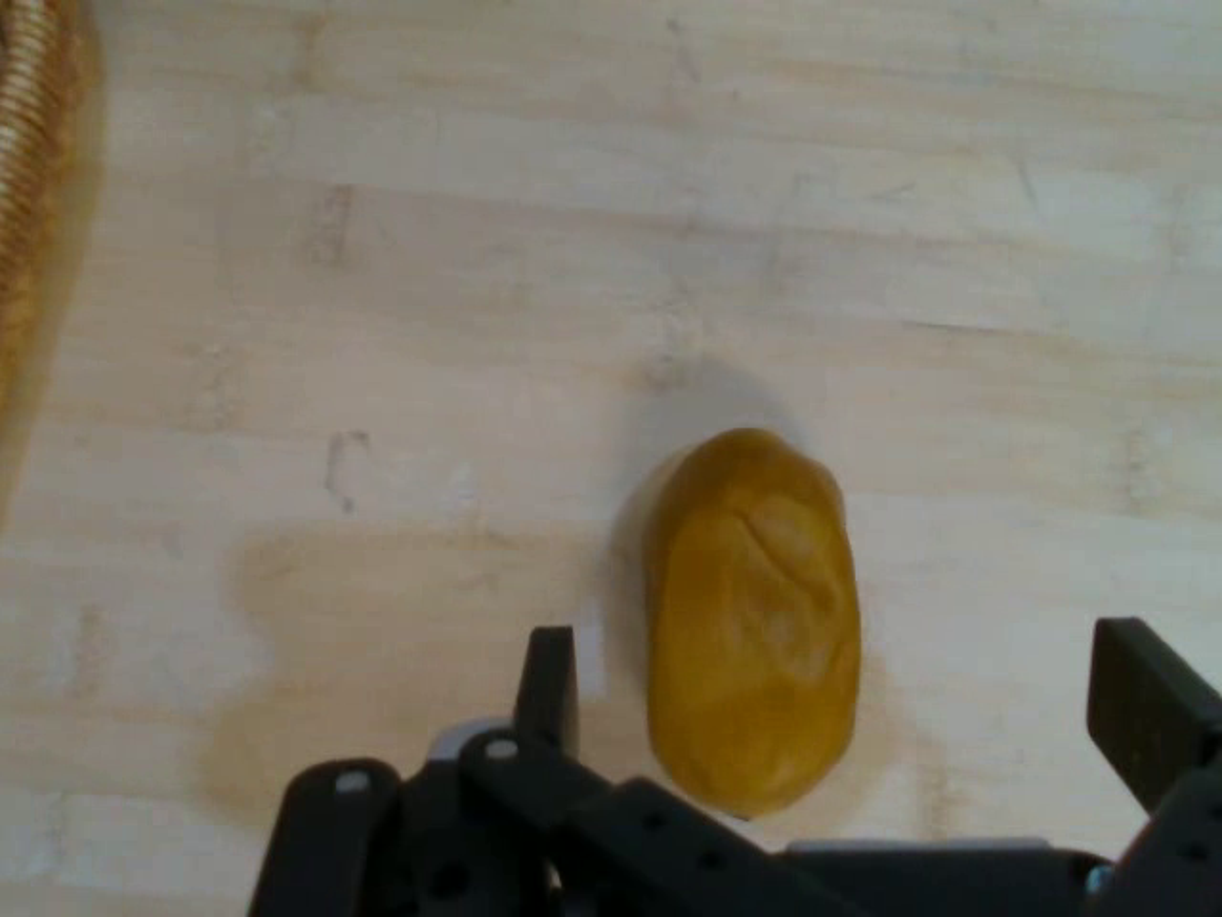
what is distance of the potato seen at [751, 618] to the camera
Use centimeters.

Close to 26.5 centimeters.

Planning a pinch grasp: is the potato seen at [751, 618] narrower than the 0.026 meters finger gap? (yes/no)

No

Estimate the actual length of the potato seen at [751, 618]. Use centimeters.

About 9.4 centimeters.

